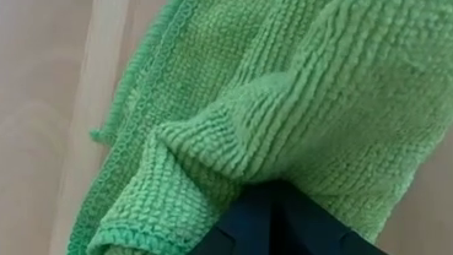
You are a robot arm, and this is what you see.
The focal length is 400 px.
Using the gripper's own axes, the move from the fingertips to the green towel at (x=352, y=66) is 1 centimetre right, 4 centimetres up and 2 centimetres back.
